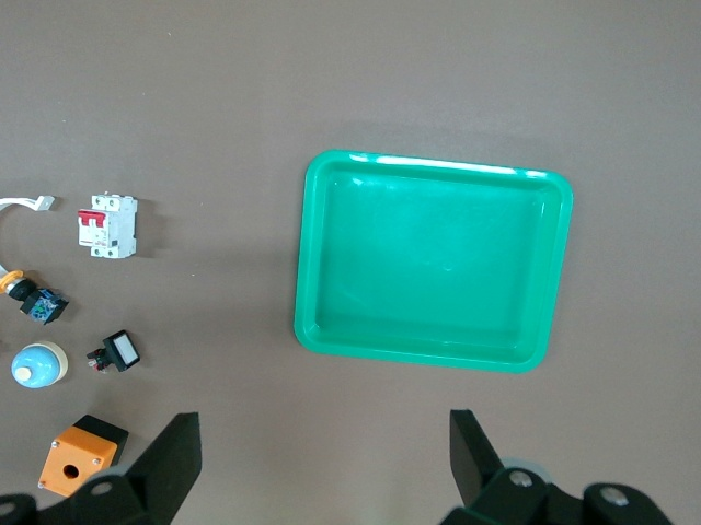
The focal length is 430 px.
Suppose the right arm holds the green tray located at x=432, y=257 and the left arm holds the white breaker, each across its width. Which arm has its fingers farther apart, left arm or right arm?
Right arm.
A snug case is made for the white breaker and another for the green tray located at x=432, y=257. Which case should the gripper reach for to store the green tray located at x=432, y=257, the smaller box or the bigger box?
The bigger box.
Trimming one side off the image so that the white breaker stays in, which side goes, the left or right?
Right.
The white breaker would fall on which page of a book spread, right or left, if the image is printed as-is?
Left.
